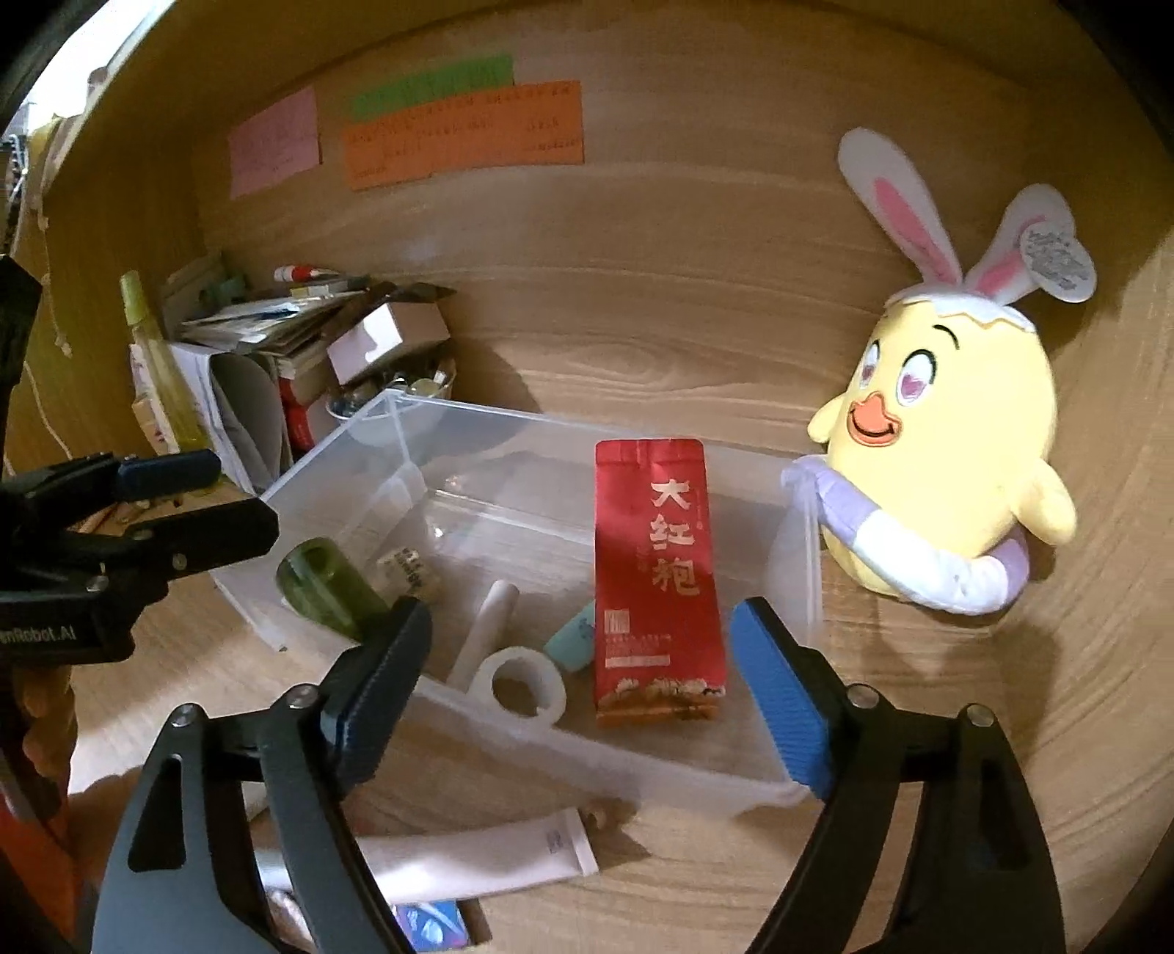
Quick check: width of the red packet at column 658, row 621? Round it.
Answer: 2 in
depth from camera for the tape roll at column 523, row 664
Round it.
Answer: 7 in
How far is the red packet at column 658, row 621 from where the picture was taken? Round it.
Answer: 7 in
